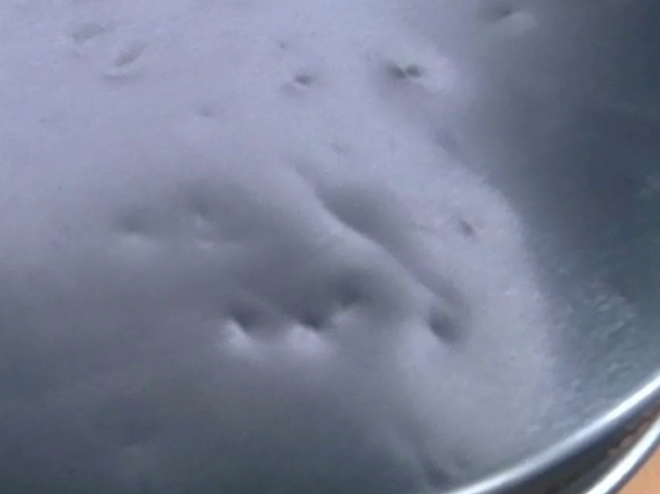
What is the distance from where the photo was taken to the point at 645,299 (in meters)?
0.058

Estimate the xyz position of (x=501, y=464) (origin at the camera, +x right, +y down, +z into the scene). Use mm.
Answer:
(9, 11, 52)

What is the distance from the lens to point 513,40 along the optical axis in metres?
0.068

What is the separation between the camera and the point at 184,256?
0.184 feet

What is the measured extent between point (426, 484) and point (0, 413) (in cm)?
2.2

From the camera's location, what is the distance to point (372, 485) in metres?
0.051

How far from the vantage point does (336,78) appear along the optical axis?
0.065 meters

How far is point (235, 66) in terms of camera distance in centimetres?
6.4

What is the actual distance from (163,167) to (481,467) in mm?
25

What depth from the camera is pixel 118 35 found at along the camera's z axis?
2.52 inches

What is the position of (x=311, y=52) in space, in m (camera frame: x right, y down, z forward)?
(-0.001, -0.012, 0.065)

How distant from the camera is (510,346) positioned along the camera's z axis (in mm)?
56

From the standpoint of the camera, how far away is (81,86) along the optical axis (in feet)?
0.201

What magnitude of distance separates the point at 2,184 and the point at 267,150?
1.6 cm

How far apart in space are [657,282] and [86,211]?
1.27 inches

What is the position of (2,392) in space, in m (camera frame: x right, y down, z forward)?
(-0.017, 0.008, 0.050)
